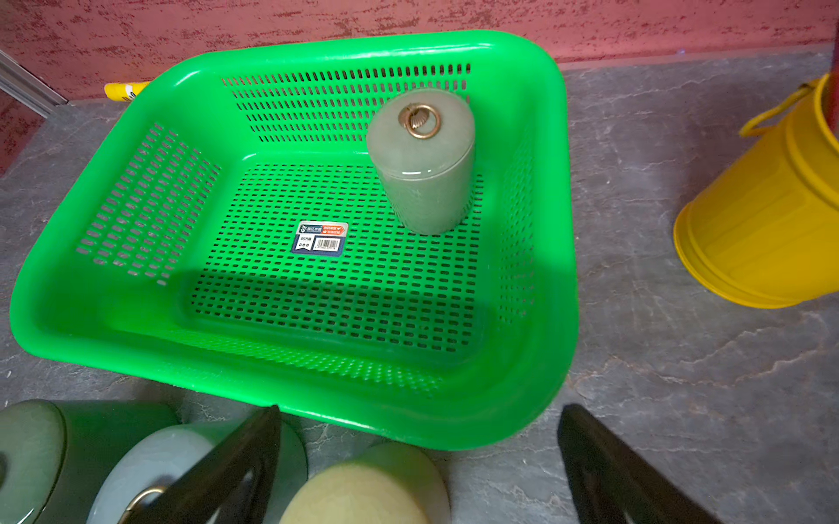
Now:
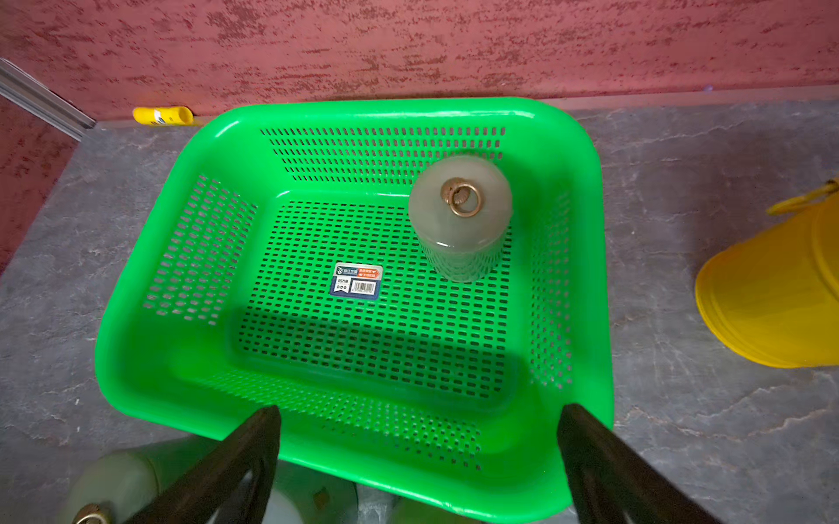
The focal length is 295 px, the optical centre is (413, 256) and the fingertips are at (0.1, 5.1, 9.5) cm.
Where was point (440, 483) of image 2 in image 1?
[395, 414]
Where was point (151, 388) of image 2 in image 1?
[73, 330]
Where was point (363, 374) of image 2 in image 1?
[321, 332]
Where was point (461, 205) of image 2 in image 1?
[419, 128]
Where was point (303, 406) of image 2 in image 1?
[245, 352]
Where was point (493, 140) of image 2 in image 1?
[459, 80]
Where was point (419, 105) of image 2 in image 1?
[382, 43]
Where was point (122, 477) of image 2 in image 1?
[27, 428]
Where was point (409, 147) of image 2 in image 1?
[374, 94]
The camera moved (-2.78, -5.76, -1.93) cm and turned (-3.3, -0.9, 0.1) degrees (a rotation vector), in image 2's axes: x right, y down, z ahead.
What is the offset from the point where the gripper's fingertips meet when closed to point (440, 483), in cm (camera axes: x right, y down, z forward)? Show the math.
In image 1: (395, 414)
Lens distortion: small
With the camera's turn undone = (395, 414) rotated by (3.3, 0.9, -0.1) degrees = (400, 393)
Disparity in y = 393 - 483 = -90 px
Pixels from centre = 393 - 256 = 137 px
Depth = (focal length * move down - pixels from centre * move ahead) / disparity = (295 * (-5.76) - 137 * (-1.93)) / (-90) = (-1699.2 - (-264.41)) / (-90) = -1434.79 / (-90) = 15.9 cm
Right of the camera: about 1.5 cm
Down from the camera: about 11.4 cm
Offset = (right, down, depth) - fingertips = (1.5, 11.4, 15.9) - (0.1, 5.1, 9.5) = (1.4, 6.3, 6.4) cm
Is that point where the fingertips would close? no
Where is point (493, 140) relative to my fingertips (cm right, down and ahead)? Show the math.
In image 1: (459, 80)
Lens distortion: small
With the camera's turn undone = (459, 80) rotated by (3.3, 0.9, -0.1) degrees = (465, 56)
Disparity in y = 56 - 140 = -84 px
Pixels from centre = 56 - 256 = -200 px
Depth = (focal length * move down - pixels from centre * move ahead) / disparity = (295 * (-5.76) - (-200) * (-1.93)) / (-84) = (-1699.2 - 386) / (-84) = -2085.2 / (-84) = 24.8 cm
Right of the camera: about 6.8 cm
Down from the camera: about -9.1 cm
Offset = (right, down, depth) - fingertips = (6.8, -9.1, 24.8) - (0.1, 5.1, 9.5) = (6.7, -14.2, 15.3) cm
Is that point where the fingertips would close? no
